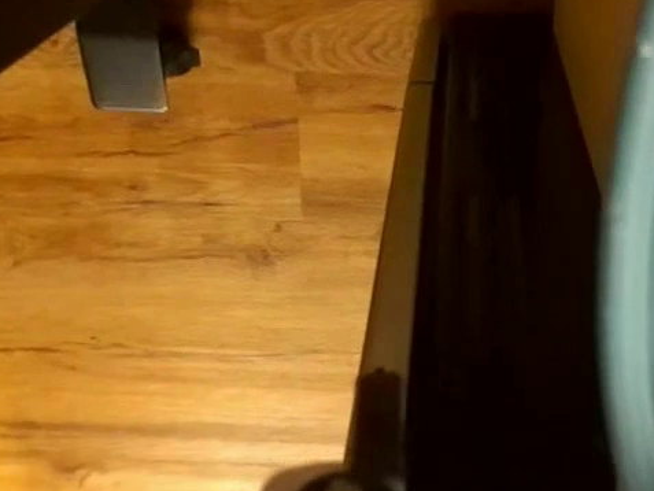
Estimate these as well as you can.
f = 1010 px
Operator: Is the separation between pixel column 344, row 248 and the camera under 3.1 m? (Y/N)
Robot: Y
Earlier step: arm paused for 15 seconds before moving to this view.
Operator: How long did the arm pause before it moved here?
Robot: It paused for 15 seconds.
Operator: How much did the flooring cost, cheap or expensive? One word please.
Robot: Unknown
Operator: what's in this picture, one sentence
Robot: A close view of a warm brown wood-look surface next to a long strip and a dark shadowy area, with a blurry pale teal edge on the right.
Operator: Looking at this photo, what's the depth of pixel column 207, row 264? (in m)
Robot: Roughly 1.28 m
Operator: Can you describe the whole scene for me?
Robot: The left side shows a wood-look plank floor, brightly lit towards the bottom, with a grey rounded-corner piece sticking in at the top left. A long narrow strip runs from top to bottom beside a very dark area on the right. A blurry pale blue-green edge is at the far right.
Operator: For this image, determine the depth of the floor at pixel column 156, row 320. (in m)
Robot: Roughly 1.32 m
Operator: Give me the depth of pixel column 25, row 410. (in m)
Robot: Roughly 1.41 m
